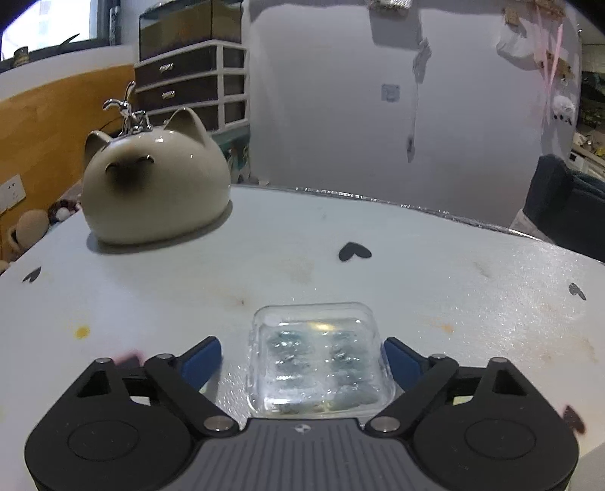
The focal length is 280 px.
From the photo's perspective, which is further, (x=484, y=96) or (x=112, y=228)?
(x=484, y=96)

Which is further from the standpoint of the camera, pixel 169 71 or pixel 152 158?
pixel 169 71

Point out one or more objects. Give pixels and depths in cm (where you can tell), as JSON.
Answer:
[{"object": "small clear plastic case", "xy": [320, 363]}, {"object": "cat-shaped ceramic pot", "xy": [155, 185], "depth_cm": 21.5}, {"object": "white table", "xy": [454, 295], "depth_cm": 19.3}]

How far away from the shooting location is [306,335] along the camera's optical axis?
0.167 metres

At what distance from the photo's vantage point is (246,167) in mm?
945

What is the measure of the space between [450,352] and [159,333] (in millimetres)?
186

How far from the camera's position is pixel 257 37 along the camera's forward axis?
2.166ft

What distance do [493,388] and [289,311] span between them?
13.4 cm

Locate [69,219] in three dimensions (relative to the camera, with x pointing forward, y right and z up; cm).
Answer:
(31.2, -35.0, 8.6)

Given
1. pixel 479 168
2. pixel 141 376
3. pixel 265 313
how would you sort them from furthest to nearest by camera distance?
pixel 479 168 > pixel 265 313 > pixel 141 376

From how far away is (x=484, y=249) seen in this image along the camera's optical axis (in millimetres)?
244

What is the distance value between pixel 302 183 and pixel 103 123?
82.8 centimetres

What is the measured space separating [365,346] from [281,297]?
6.7cm

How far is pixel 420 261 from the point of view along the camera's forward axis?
22.6cm

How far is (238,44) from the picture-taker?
0.656 m

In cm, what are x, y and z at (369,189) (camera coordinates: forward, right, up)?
(88.8, 22.6, 28.7)

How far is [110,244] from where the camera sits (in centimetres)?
25.1

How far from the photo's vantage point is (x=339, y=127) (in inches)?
31.39
